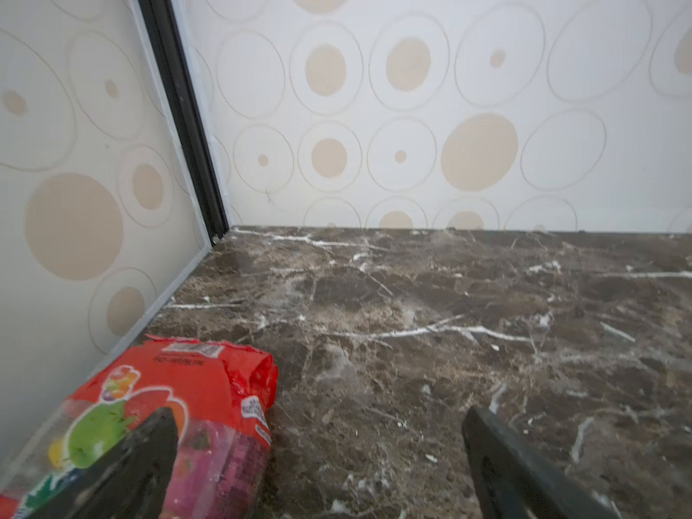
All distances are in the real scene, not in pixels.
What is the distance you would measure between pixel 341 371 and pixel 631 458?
0.658 ft

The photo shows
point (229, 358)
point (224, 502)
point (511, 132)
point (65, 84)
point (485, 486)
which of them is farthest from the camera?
point (511, 132)

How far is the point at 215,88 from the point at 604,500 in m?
0.57

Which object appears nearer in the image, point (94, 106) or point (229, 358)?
point (229, 358)

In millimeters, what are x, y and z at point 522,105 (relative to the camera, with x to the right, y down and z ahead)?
(237, -196, 416)

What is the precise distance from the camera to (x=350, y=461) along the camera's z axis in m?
0.20

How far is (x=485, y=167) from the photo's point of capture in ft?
1.50

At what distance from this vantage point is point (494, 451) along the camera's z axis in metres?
0.08

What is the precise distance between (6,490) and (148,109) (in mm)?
401

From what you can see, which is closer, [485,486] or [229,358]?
[485,486]

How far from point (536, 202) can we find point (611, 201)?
0.328 feet

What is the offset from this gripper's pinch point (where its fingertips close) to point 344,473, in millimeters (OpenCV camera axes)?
(7, 84, 102)

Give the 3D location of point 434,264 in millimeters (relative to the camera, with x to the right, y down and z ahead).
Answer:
(113, 6, 390)

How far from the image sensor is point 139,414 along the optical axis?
171mm

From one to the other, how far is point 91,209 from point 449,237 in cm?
45.7

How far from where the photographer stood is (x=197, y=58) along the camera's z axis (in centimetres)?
40.6

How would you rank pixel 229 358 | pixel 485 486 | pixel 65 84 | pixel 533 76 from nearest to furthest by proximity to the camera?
pixel 485 486
pixel 229 358
pixel 65 84
pixel 533 76

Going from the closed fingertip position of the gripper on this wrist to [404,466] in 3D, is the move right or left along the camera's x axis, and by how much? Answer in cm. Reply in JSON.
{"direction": "right", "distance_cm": 4.7}

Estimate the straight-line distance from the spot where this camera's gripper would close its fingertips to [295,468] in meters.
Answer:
0.14

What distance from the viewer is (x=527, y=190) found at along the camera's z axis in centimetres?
47.1

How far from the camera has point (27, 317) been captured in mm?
239

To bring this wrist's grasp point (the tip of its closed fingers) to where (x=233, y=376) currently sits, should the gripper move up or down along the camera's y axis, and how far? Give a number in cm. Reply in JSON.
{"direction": "down", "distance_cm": 2.4}

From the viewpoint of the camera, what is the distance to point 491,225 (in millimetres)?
499

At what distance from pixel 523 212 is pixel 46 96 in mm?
614

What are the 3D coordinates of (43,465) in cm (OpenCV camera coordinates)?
(-17.2, 10.9, 15.0)

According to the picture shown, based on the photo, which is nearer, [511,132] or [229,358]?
[229,358]

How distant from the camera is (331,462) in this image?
7.88 inches
